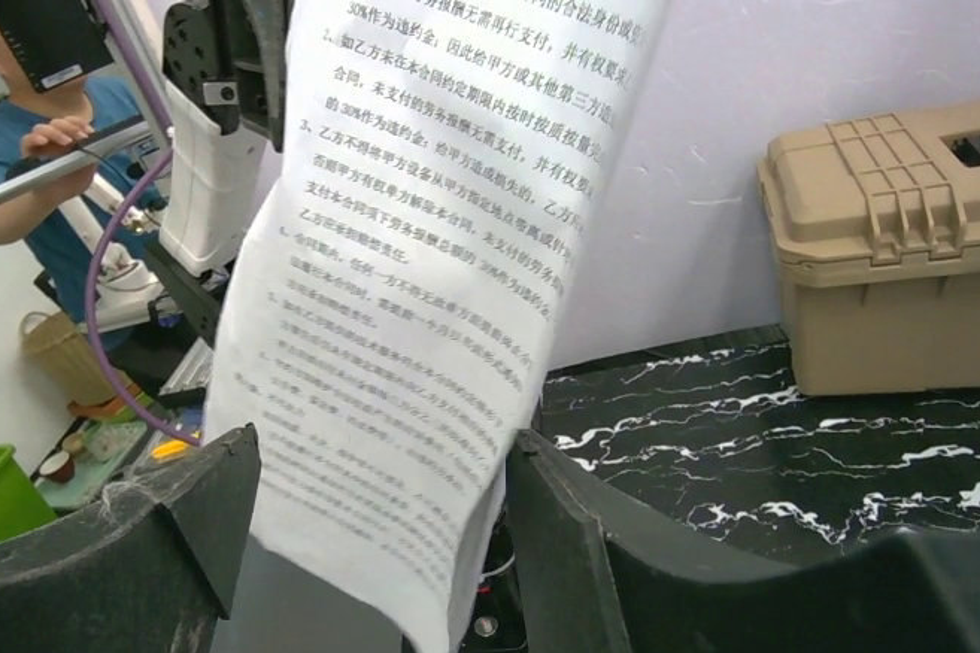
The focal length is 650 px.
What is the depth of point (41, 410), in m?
2.546
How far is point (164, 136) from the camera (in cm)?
70.2
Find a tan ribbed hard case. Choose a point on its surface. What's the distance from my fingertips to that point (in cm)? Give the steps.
Where the fingertips would meet: at (377, 441), depth ≈ 14.9 cm
Tan ribbed hard case: at (904, 227), depth ≈ 50.7 cm
Ahead = object depth − fingertip depth = 50.7 − 14.9 = 35.8 cm
Right of the fingertips ≈ 39.9 cm
Down from the fingertips ≈ -12.6 cm
Straight-line distance = √(ahead² + right² + down²) = √(35.8² + 39.9² + (-12.6)²) = 55.1 cm
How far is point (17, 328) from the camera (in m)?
2.501
